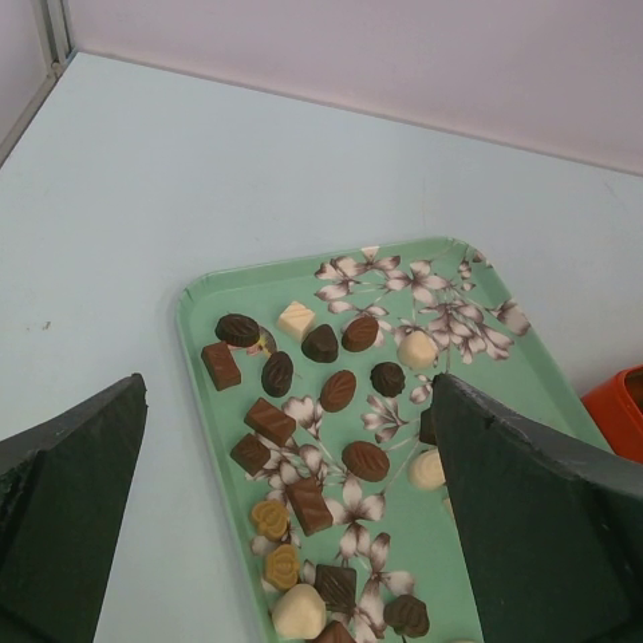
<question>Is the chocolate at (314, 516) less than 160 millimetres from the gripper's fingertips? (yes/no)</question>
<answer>no</answer>
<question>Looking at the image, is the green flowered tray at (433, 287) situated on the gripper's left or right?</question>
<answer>I'm going with right.</answer>
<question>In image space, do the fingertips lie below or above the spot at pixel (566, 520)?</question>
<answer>In the image, the fingertips are above the spot at pixel (566, 520).</answer>
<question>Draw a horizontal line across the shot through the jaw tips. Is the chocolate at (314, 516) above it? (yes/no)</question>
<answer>No.</answer>
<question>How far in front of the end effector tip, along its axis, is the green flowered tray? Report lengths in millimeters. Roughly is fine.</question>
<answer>Something like 264 millimetres.</answer>
